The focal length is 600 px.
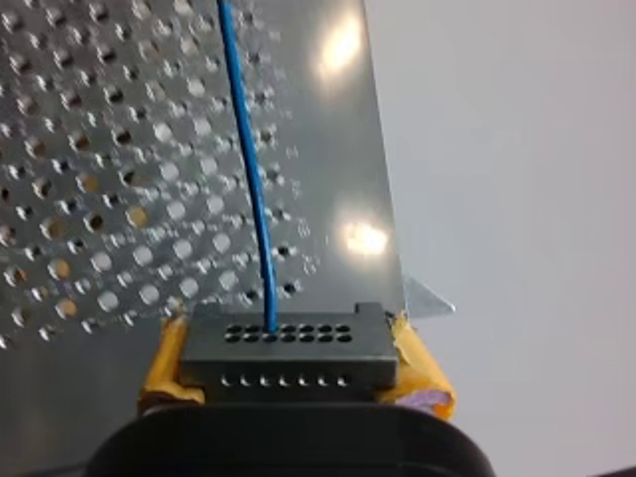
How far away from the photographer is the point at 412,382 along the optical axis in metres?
0.112

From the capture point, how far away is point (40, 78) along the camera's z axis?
0.281 m

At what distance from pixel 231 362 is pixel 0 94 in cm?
23.3

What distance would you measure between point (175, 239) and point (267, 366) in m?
0.198

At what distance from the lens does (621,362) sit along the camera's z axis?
0.387 meters

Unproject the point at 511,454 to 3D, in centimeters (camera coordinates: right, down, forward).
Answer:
(11.9, 13.4, 37.7)

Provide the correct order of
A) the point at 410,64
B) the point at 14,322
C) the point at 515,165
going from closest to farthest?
the point at 14,322 < the point at 410,64 < the point at 515,165

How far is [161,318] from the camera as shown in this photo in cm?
29.5

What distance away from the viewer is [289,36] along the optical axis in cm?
30.7

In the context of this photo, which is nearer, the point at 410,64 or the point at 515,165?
the point at 410,64

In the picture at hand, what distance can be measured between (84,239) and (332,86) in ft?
0.483

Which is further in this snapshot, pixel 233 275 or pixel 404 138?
pixel 404 138

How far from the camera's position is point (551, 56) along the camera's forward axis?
1.149 ft

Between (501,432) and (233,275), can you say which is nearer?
(233,275)

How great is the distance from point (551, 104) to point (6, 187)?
0.966ft

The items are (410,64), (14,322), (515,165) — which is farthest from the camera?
(515,165)

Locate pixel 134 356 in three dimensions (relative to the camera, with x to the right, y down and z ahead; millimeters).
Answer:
(-92, 59, 292)

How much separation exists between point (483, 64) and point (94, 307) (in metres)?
0.244

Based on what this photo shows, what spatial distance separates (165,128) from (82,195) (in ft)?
0.173

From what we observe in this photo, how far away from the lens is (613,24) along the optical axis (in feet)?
1.176

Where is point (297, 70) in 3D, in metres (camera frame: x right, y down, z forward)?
(-0.011, -0.086, 0.308)

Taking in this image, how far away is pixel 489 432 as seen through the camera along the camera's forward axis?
370mm

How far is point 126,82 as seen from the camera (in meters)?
0.289
